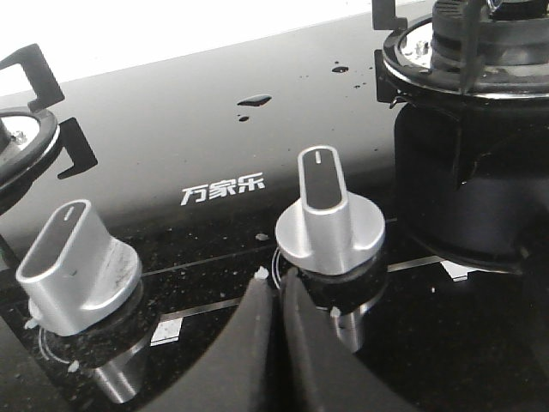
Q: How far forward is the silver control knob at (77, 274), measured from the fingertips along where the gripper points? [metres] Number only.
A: 0.038
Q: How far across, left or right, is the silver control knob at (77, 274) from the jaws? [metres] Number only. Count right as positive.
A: -0.071
